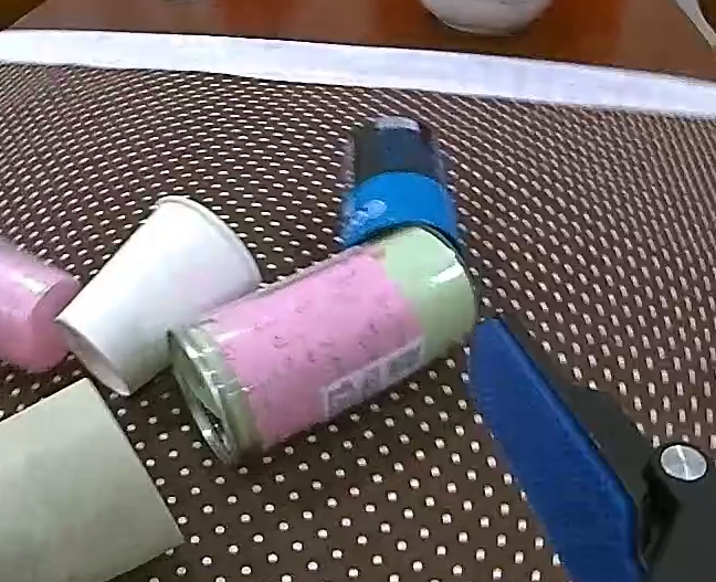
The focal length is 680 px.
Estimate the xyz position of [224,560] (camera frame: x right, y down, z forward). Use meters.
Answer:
(-0.050, 0.118, 0.275)

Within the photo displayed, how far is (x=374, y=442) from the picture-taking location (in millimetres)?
324

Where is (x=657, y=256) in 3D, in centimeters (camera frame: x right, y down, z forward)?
(19.8, -1.2, 41.9)

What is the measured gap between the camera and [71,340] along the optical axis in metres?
0.326

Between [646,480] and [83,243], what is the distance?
1.323 ft

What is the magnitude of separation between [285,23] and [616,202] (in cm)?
41.7

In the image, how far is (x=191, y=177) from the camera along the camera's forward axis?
1.556ft

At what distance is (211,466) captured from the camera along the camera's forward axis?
0.311 meters

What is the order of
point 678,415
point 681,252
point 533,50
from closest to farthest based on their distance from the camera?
point 678,415, point 681,252, point 533,50

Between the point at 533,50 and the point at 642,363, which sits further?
the point at 533,50

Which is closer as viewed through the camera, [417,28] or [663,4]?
[417,28]

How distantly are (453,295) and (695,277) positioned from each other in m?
0.195

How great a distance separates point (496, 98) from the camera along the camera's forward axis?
1.851 ft

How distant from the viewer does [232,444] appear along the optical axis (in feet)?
0.917

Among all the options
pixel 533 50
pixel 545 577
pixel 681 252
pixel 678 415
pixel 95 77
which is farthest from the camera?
pixel 533 50

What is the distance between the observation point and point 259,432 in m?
0.281

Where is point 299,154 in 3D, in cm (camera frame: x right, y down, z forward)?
(-4.3, -10.2, 50.0)

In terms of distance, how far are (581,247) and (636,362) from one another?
97 mm

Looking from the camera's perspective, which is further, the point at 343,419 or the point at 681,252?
the point at 681,252

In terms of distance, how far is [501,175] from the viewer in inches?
19.05

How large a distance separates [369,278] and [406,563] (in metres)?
0.129

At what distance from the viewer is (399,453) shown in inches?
12.61

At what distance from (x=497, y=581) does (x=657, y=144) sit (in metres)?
0.384
